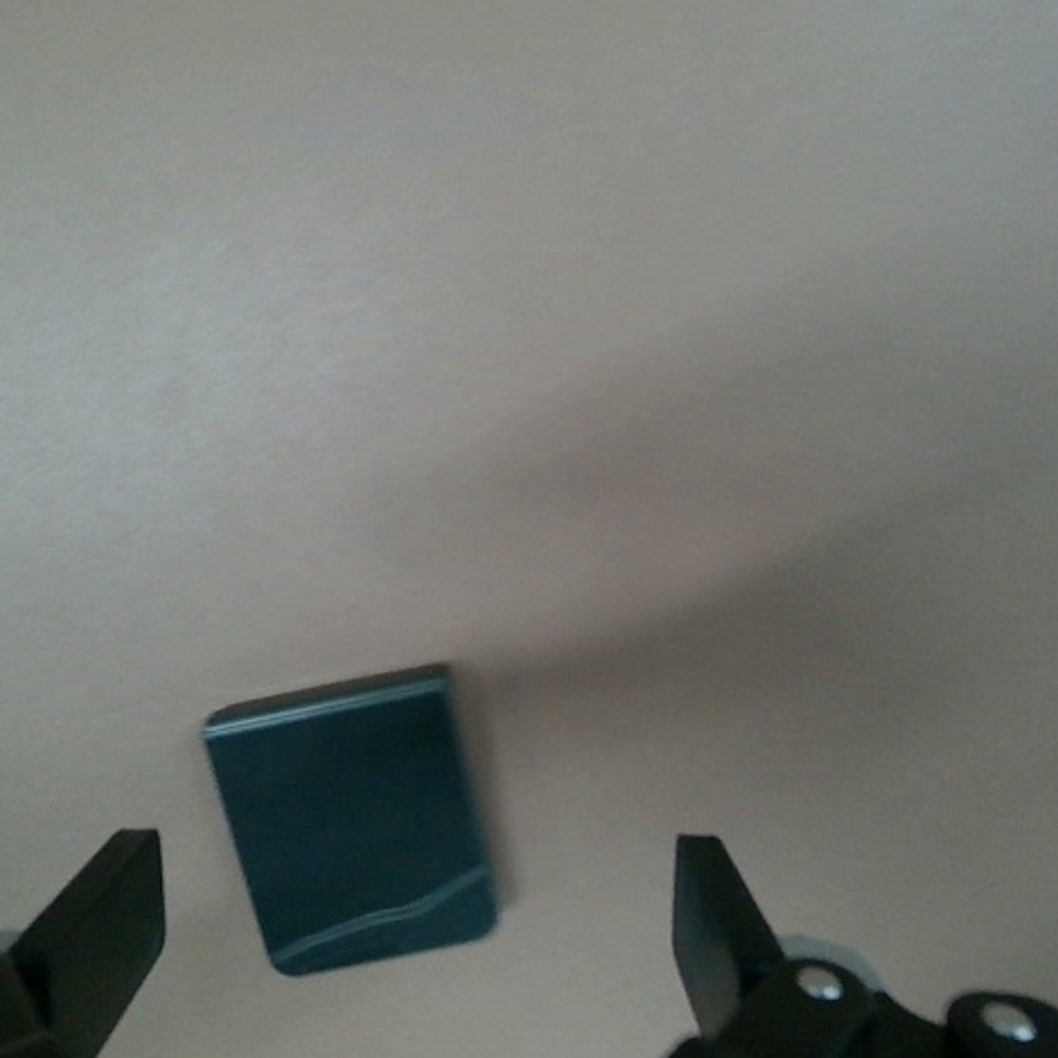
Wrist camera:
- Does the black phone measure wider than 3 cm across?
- Yep.
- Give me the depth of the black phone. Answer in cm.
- The depth is 25 cm.
